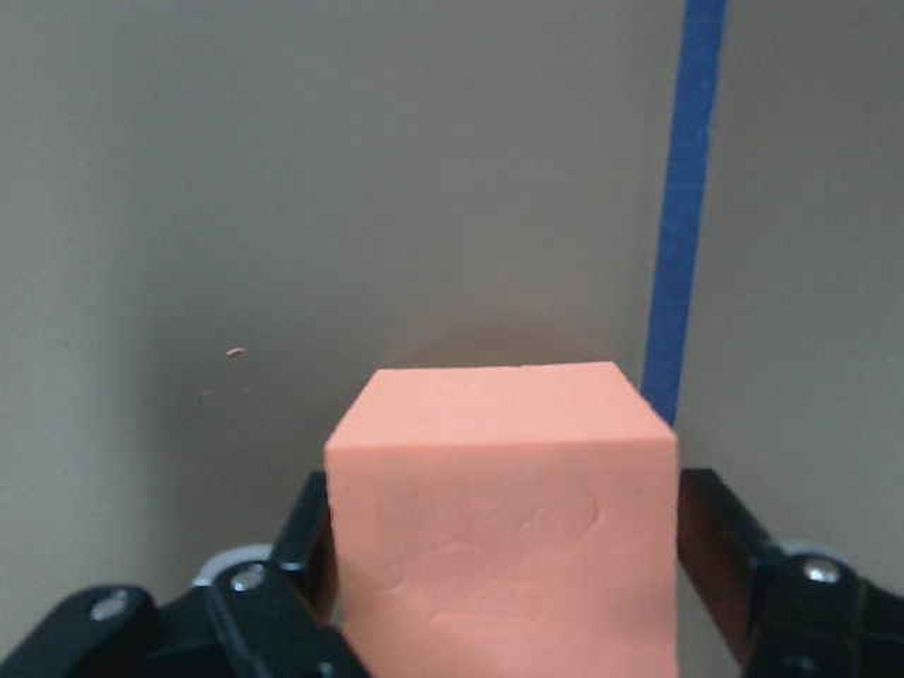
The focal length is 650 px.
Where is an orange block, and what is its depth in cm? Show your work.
Location: (503, 497)
Edge pixels: (334, 520), (674, 520)
Span in pixels = 674 - 334 = 340 px
True span: about 6.2 cm
Depth = focal length * true span / span in pixels = 650 * 6.2 / 340 = 11.9 cm
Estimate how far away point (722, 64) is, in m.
0.17
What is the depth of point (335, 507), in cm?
12.0
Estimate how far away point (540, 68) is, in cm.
16.5
